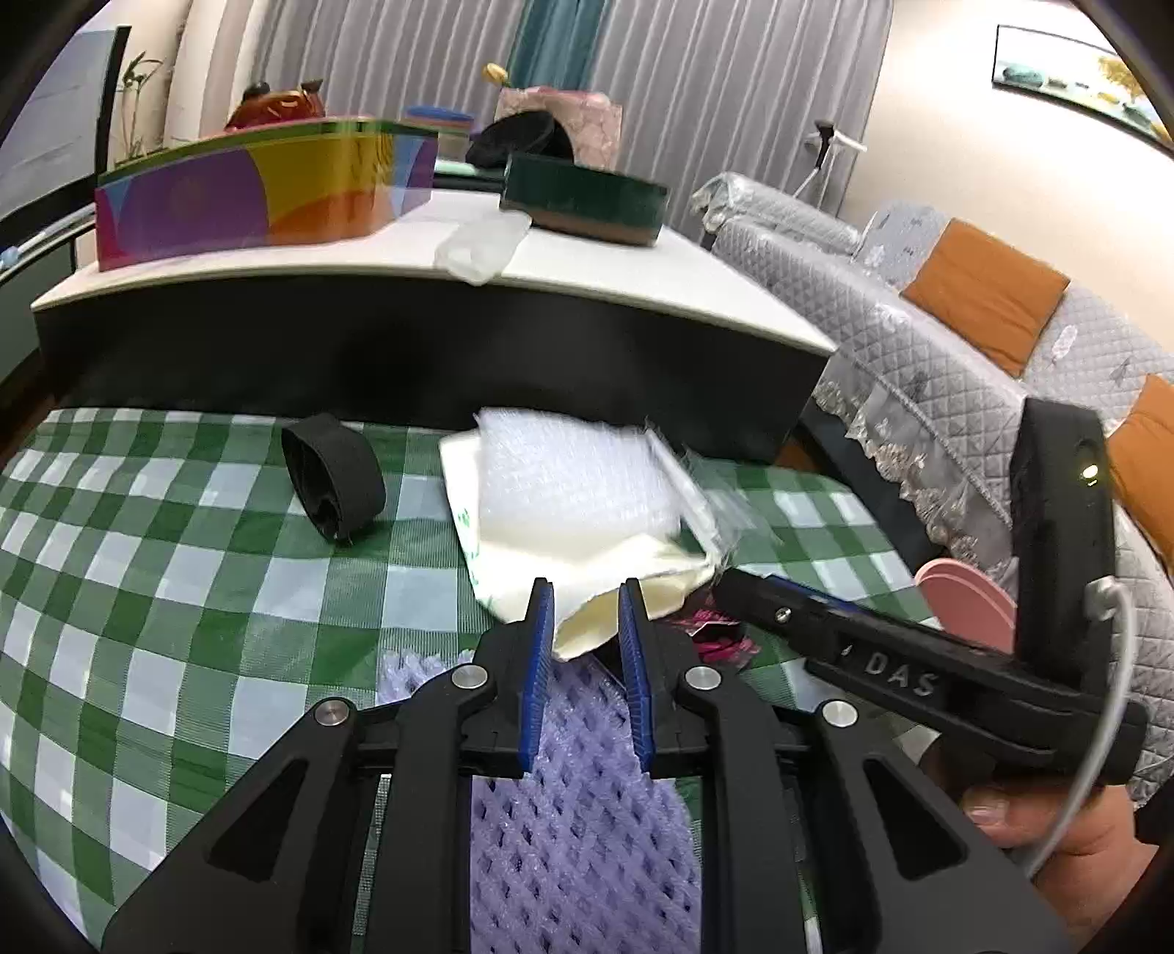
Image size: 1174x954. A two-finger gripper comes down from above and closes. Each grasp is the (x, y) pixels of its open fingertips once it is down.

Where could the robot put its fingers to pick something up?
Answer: [[284, 516], [394, 465]]

